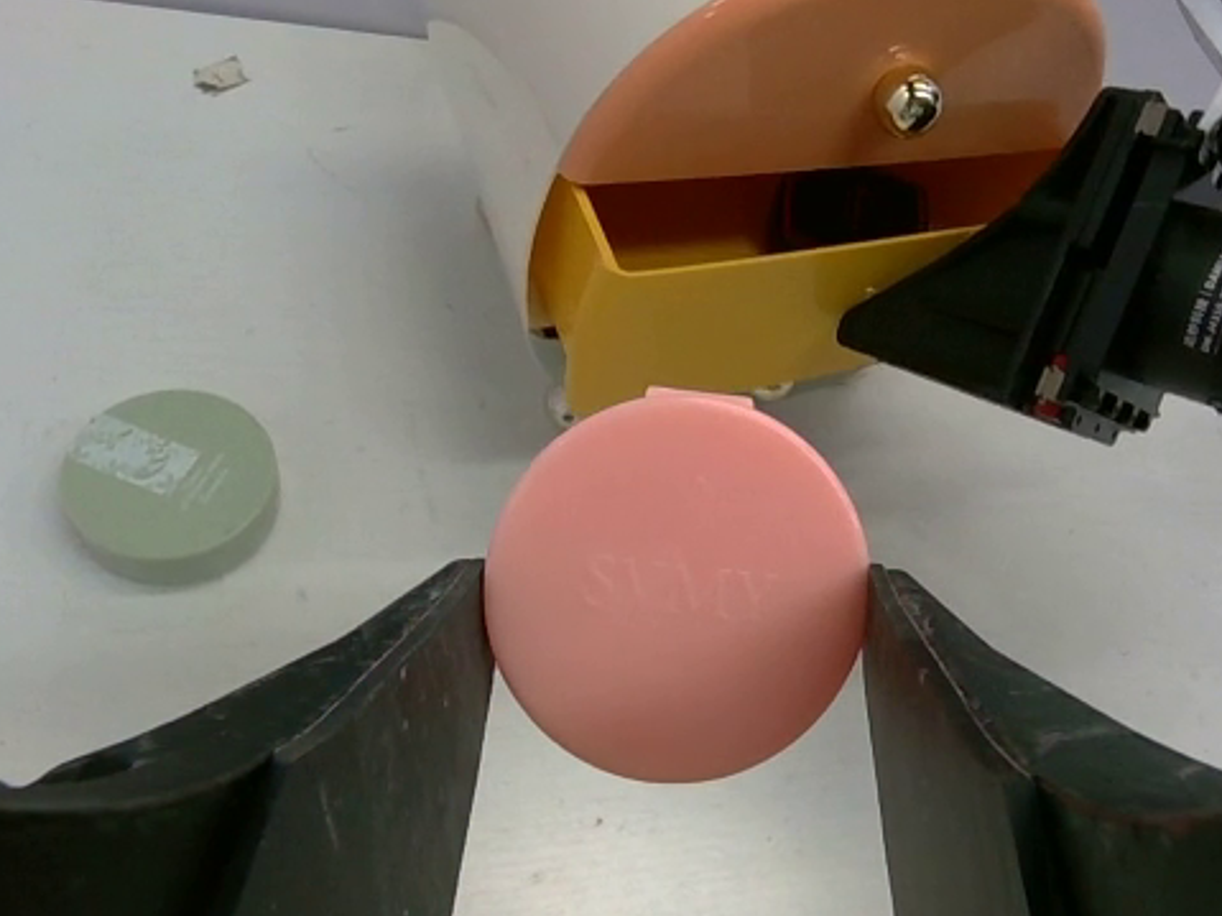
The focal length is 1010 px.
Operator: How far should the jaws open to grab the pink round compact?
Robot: 5.5 cm.
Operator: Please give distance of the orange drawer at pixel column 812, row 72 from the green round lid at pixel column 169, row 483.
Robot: 28.1 cm.
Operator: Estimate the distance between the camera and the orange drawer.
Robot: 30.4 cm.
